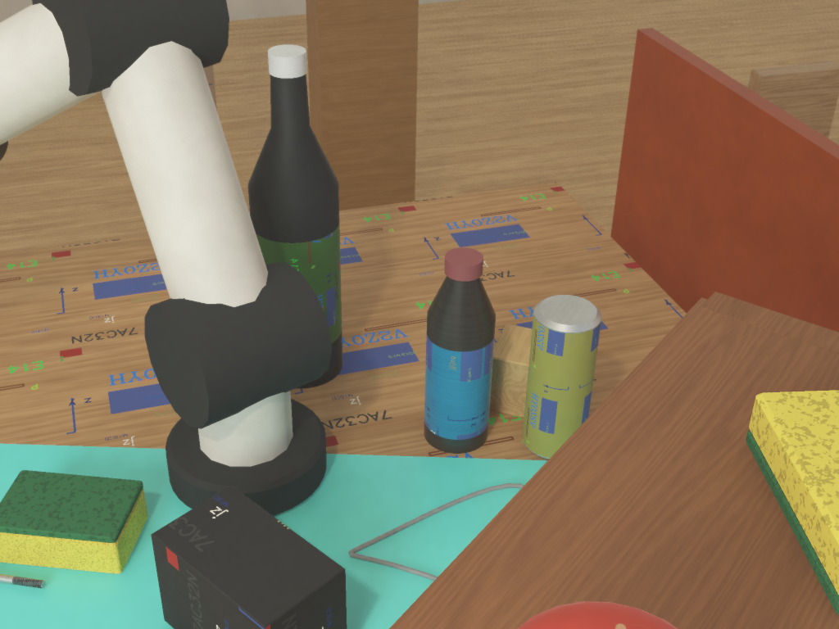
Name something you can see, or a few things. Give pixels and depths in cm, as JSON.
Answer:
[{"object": "bolt", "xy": [22, 581], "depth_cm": 76.6}, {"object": "bottle", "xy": [299, 196], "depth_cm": 87.8}]

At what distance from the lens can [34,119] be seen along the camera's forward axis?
0.792 m

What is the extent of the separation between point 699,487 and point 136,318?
76.0cm

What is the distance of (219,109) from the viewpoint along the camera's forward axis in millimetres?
3413

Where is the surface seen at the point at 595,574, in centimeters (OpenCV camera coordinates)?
(6.2, 9.2, 38.2)

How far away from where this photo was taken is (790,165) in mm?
1049

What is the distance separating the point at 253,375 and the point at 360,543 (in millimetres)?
154

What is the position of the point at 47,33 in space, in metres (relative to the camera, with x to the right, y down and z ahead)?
(-0.258, -0.195, 0.749)

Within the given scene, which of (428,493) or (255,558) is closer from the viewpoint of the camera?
(255,558)

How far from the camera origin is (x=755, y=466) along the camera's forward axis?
1.423ft

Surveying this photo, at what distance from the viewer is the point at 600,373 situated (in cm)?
100.6

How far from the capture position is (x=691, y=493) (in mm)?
419

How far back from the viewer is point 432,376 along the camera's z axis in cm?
87.6

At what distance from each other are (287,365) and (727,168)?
0.592 meters

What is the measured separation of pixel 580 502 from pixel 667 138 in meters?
0.920

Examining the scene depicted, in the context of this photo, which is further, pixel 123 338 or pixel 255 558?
pixel 123 338

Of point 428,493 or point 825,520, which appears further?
point 428,493

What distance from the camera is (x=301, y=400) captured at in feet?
3.161
